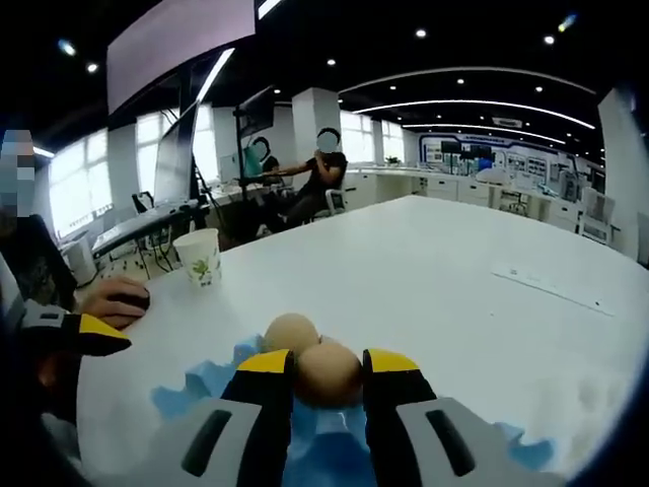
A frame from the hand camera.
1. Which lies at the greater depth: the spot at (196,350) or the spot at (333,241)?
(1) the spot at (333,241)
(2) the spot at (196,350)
(1) the spot at (333,241)
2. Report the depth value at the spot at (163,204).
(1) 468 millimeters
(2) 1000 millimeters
(1) 468 millimeters
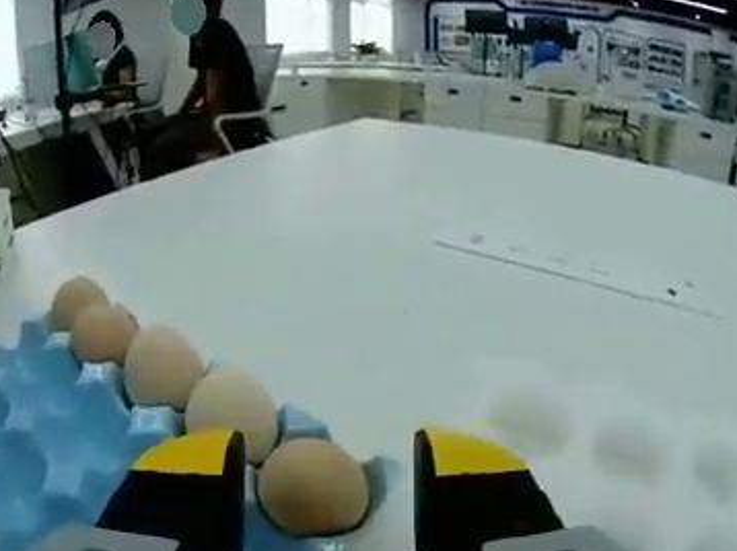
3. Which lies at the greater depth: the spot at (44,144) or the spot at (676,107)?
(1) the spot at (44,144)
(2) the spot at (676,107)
(2) the spot at (676,107)
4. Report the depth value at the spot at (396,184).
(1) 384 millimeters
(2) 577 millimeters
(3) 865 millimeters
(2) 577 millimeters
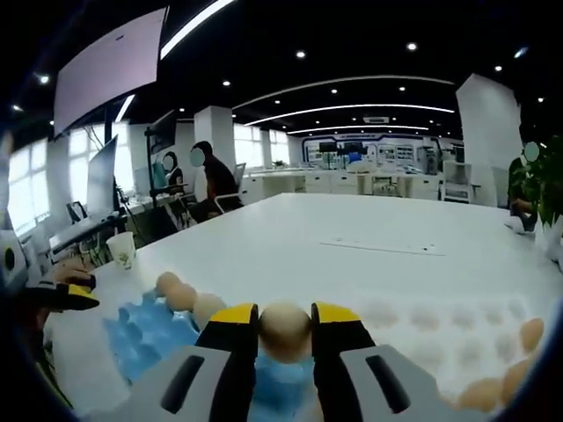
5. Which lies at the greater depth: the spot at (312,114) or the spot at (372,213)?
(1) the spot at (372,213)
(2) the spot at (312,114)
(2) the spot at (312,114)
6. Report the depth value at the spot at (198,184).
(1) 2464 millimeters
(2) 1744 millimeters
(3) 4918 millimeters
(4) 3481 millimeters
(1) 2464 millimeters
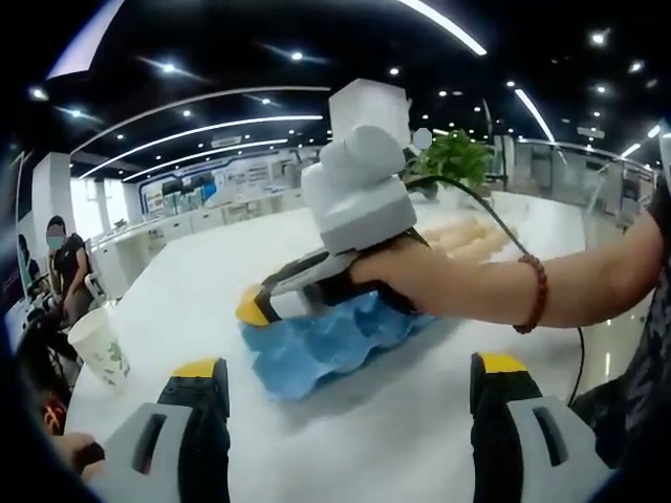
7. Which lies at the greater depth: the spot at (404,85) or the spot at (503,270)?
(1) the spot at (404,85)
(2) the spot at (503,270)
(1) the spot at (404,85)
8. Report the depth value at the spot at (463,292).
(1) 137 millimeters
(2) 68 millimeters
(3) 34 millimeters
(1) 137 millimeters
